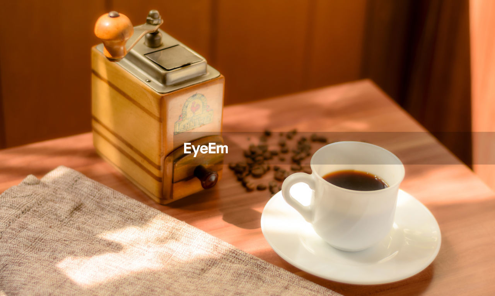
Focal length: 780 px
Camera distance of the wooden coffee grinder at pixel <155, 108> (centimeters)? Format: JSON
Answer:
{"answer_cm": 66.1}
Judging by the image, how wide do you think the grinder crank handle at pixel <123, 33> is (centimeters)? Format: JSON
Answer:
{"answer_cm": 3.5}
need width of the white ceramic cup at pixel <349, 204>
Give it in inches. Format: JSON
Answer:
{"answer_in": 3.4}
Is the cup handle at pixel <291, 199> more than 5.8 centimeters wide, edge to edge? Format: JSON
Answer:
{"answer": false}
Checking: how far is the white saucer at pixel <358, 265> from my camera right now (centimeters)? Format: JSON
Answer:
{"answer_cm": 63.4}
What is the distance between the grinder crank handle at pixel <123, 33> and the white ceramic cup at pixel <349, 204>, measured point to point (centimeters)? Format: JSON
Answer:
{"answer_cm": 23.4}
